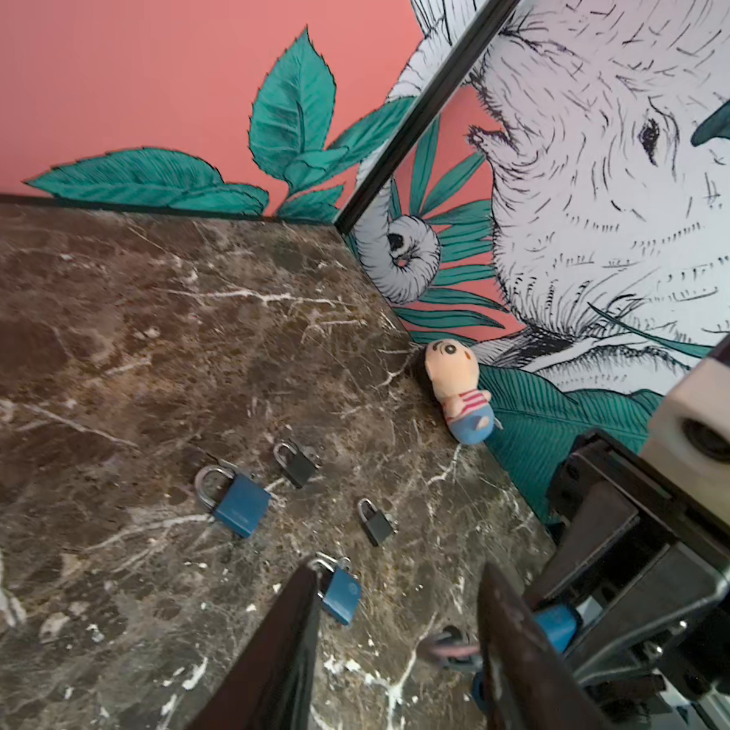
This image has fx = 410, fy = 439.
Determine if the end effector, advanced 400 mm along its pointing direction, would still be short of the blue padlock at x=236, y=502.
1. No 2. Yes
1
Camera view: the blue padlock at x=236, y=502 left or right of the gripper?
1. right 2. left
2
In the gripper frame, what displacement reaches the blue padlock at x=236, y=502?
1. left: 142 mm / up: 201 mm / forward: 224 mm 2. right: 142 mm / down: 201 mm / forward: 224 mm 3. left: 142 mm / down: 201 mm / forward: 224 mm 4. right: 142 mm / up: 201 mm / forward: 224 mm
3
